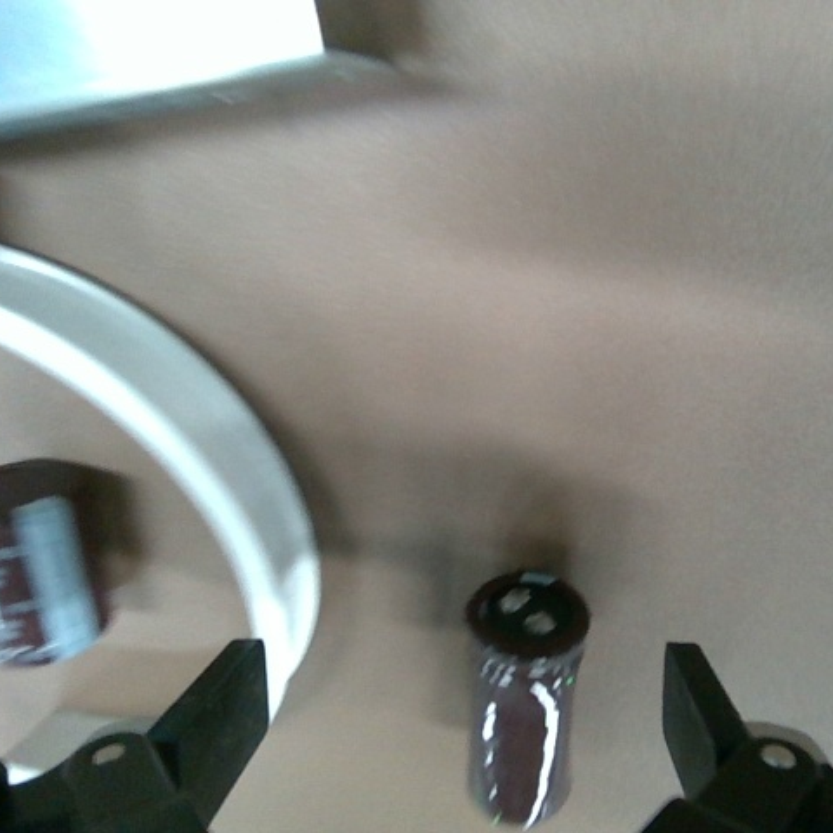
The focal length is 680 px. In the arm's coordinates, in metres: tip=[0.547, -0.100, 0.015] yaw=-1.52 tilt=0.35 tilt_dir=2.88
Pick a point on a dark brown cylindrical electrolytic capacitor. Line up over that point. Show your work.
Dark brown cylindrical electrolytic capacitor: pixel (18, 519)
Spot straight below the gripper: (464, 678)
Gap right in the image ≈ -0.103 m
Gap up in the image ≈ 0.042 m
Image right, in the arm's axes = (cos(yaw), sin(yaw)) = (cos(-1.52), sin(-1.52)) = (0.051, -0.999)
Image up, in the arm's axes = (-sin(yaw), cos(yaw)) = (0.999, 0.051)
Move = gap right × image right + gap up × image up = -0.103 × (0.051, -0.999) + 0.042 × (0.999, 0.051) = (0.037, 0.105) m
New position = tip + move = (0.547, -0.100) + (0.037, 0.105) = (0.584, 0.005) m
Length of the move = √(0.037² + 0.105²) = 0.111 m
Lined up before moving (within 0.02 m)? 0.111 ≥ 0.02, so no
